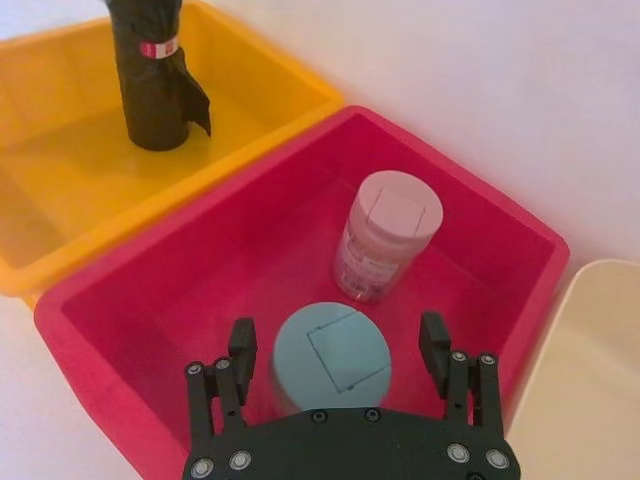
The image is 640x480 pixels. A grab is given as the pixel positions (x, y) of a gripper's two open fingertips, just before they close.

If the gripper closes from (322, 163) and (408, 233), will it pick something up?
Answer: No

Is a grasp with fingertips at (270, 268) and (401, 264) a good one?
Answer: No

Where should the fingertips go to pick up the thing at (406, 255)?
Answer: [[333, 209], [436, 262]]

